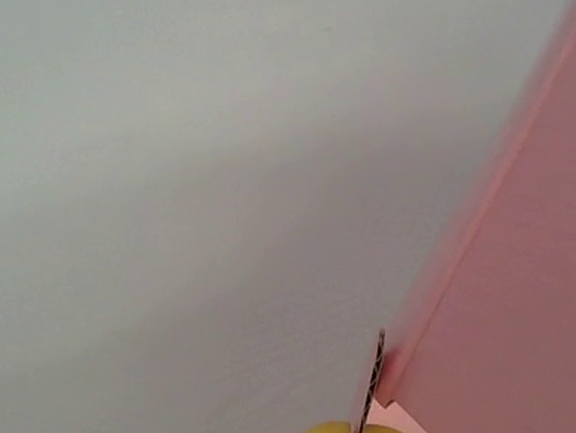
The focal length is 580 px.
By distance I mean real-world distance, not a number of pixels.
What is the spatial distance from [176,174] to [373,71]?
0.142 meters

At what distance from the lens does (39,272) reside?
0.283 metres

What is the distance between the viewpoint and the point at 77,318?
268 mm

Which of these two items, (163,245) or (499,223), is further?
(163,245)

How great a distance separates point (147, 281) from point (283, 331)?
69 mm

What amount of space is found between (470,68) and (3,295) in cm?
29.4

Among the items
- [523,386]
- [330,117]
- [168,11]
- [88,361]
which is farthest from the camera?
[168,11]

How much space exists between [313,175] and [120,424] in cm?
15.4

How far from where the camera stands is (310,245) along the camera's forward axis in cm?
28.9

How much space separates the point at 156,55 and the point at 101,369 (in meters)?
0.206

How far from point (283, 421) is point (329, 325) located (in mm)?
48

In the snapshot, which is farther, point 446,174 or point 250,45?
point 250,45

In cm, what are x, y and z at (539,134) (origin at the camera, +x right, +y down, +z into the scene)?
(3.6, -1.2, 7.9)

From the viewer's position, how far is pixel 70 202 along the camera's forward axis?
30.8 cm

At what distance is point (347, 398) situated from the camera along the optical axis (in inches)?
9.50

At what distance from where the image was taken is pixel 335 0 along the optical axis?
41.4 centimetres

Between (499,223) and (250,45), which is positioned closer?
(499,223)

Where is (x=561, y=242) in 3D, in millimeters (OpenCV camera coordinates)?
(35, 3, 70)

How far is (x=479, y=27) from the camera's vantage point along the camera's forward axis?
1.304ft

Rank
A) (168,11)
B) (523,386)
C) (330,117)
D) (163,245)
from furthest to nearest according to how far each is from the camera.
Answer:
(168,11)
(330,117)
(163,245)
(523,386)

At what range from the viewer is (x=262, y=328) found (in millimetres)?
262

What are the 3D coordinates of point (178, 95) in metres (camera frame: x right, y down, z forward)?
(-0.063, -0.071, 0.355)

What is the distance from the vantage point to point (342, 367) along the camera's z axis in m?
0.250
